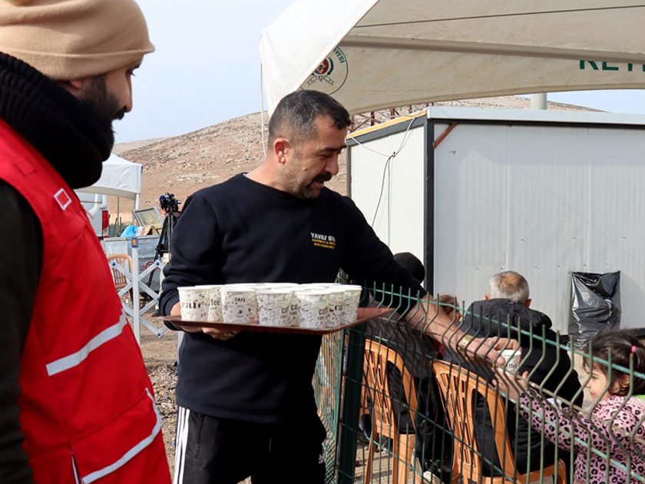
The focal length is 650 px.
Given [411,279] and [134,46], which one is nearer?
[134,46]

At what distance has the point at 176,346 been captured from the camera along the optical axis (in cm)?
878

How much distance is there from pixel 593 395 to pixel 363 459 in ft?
4.60

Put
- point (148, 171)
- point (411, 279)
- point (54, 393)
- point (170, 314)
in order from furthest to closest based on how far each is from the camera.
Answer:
1. point (148, 171)
2. point (411, 279)
3. point (170, 314)
4. point (54, 393)

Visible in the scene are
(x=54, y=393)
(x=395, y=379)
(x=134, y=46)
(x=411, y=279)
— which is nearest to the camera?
(x=54, y=393)

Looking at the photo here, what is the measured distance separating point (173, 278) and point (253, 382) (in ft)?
1.41

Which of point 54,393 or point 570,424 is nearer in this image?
point 54,393

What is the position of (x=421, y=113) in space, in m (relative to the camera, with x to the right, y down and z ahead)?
(1.14, -1.48, 7.43)

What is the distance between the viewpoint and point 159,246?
10.8 meters

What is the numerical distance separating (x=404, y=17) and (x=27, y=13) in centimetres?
281

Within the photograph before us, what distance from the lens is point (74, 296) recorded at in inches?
44.7

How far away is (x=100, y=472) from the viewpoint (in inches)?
46.2

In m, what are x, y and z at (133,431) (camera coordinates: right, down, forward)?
(-0.36, 0.37, 1.25)

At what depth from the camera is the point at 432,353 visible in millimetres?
2647

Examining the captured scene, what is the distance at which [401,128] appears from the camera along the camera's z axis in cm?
793

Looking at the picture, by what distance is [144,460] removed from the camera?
130cm

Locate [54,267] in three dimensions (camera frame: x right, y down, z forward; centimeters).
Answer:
(-45, 4, 110)

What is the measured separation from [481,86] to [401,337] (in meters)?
2.61

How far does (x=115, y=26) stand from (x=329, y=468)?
100.0 inches

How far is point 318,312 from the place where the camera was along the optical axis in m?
1.87

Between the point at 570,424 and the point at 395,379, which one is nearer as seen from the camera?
the point at 570,424

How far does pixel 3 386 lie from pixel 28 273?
0.57 feet

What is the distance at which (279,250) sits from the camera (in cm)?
224
